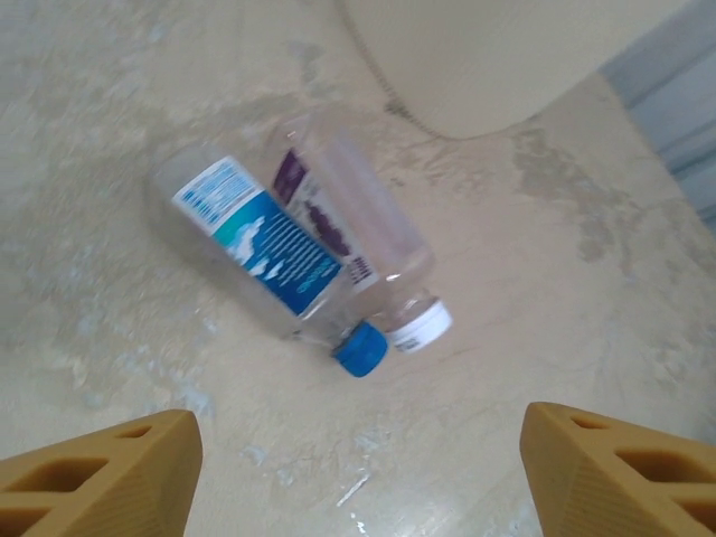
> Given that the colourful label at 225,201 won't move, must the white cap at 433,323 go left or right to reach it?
left
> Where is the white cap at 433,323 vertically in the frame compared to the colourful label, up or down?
down
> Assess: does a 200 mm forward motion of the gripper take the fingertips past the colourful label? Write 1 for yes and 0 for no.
1
